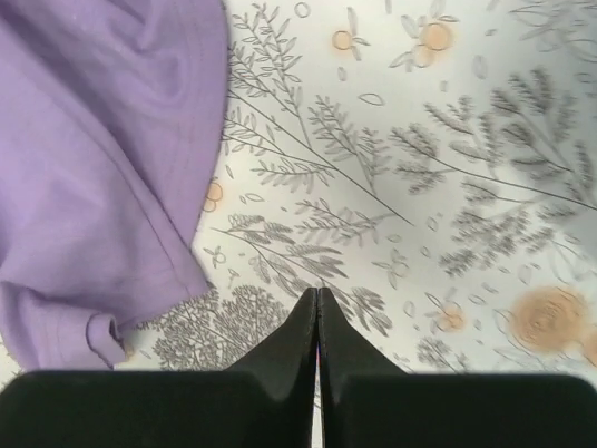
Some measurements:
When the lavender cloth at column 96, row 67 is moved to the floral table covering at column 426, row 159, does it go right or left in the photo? Right.
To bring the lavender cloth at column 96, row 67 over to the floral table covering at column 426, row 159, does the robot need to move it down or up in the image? Down.
